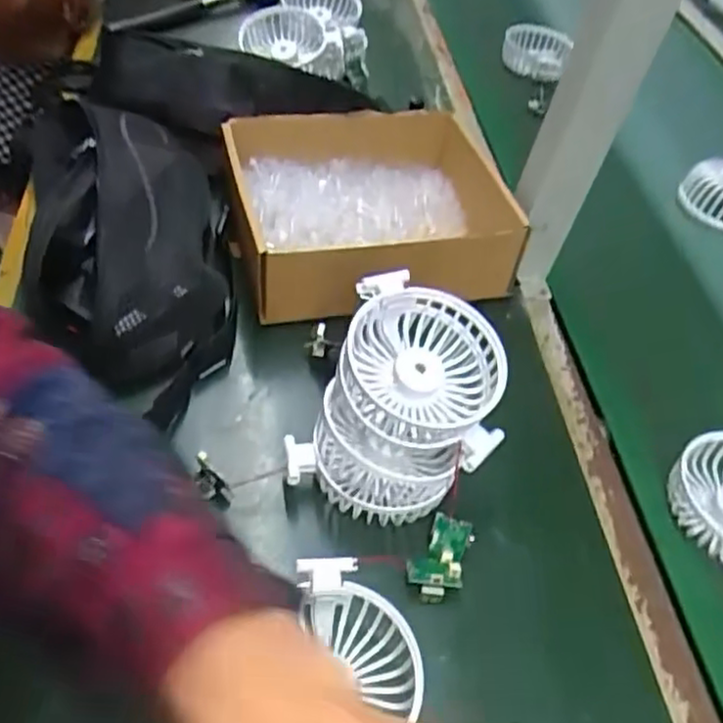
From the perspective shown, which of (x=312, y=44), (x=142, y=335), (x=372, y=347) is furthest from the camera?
(x=312, y=44)

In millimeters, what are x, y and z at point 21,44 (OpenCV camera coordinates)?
(-370, -344, 734)

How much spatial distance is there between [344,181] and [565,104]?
0.627 ft

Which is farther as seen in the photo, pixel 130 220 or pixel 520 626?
pixel 130 220

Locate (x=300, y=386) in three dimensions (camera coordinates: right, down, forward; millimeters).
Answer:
(-44, 18, 493)

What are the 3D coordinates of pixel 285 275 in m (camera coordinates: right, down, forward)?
(-0.053, -0.060, 0.476)

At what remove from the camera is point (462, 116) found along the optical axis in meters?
0.74

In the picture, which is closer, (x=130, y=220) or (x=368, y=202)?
(x=130, y=220)

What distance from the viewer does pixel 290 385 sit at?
0.49m

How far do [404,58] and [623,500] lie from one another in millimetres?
586

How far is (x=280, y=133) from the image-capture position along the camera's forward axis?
58.0 cm

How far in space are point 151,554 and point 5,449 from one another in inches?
2.84

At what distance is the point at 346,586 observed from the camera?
0.36 metres

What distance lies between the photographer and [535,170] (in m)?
0.52

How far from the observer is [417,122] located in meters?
0.60

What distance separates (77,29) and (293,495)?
0.60 metres

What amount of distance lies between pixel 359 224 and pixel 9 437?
37.6 cm

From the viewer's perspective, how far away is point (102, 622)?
233mm

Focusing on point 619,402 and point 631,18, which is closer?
point 631,18

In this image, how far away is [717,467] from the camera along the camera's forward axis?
480 millimetres

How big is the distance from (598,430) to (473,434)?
0.514 ft

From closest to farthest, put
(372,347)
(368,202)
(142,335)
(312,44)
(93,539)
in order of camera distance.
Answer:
(93,539) < (372,347) < (142,335) < (368,202) < (312,44)

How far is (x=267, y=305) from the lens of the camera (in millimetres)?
497
